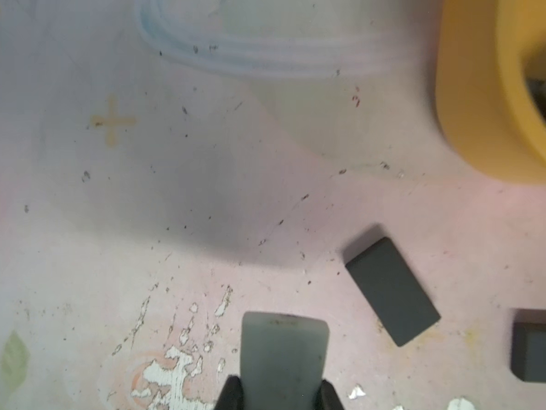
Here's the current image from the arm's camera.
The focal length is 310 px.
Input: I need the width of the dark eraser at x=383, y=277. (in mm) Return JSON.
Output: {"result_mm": 25}
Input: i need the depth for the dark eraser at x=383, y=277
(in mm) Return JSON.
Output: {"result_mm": 150}
